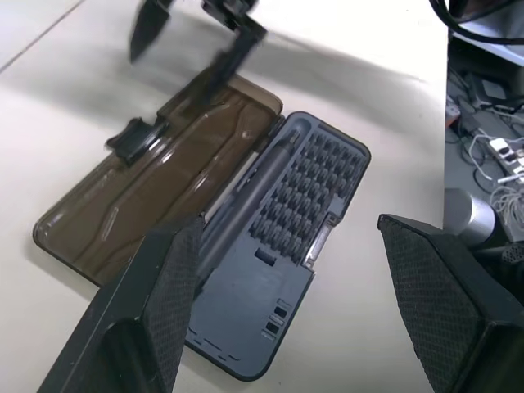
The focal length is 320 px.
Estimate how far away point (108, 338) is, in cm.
5.6
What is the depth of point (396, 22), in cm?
41.8
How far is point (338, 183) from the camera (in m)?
0.26
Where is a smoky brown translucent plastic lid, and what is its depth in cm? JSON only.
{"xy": [95, 227], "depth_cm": 21.3}
